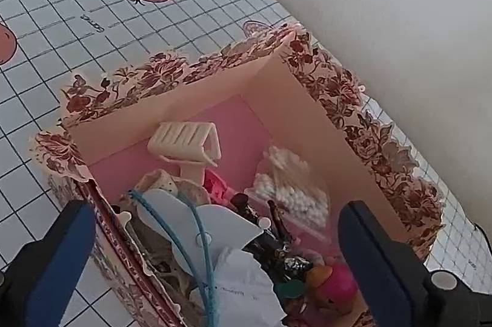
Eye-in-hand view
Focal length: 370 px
(1) 3 inches of clearance, enough for the cream hair clip at 185,142?
[1] No
[2] Yes
Solution: [2] Yes
(2) How far is the floral pink cardboard box at 343,78 from me, looking through this camera?
[1] 8 inches
[2] 5 inches
[3] 4 inches
[4] 13 inches
Solution: [4] 13 inches
(3) How far off is the cream hair clip at 185,142 from the pink toy at 335,288?
[1] 1 inch
[2] 3 inches
[3] 7 inches
[4] 15 inches
Solution: [3] 7 inches
(4) What's the range from the camera to the pink toy at 335,288?
[1] 11 inches
[2] 15 inches
[3] 23 inches
Solution: [1] 11 inches
(5) How far back from the lens is the cream hair clip at 185,142?
[1] 17 inches
[2] 12 inches
[3] 8 inches
[4] 25 inches
Solution: [2] 12 inches
